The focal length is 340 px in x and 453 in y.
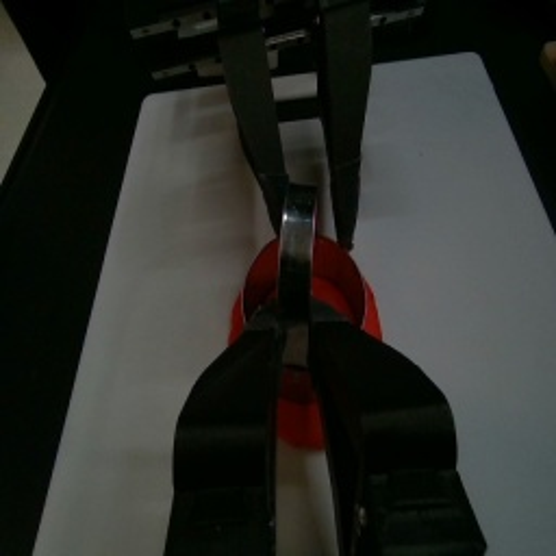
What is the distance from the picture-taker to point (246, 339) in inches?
4.23

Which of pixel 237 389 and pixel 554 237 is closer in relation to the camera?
pixel 237 389

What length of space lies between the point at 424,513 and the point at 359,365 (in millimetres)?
30

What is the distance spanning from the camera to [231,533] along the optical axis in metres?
0.07

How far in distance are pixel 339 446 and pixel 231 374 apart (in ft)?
0.14

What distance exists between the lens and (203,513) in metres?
0.07

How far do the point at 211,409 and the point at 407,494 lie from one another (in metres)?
0.04

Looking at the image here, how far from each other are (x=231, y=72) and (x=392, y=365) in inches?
5.11

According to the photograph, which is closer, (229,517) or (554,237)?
(229,517)

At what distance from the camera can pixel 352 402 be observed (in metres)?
0.08

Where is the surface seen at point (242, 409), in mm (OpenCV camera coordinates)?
(-7, 22, 75)

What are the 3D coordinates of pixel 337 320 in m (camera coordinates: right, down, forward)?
(0.021, 0.011, 0.117)

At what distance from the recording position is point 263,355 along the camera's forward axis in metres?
0.10

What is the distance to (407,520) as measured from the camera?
65mm

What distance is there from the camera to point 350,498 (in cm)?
9.9

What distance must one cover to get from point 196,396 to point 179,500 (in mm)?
17

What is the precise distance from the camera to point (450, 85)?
0.27 meters

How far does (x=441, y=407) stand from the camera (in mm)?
72

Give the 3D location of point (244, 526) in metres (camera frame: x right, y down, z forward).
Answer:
(-0.006, 0.036, 0.065)
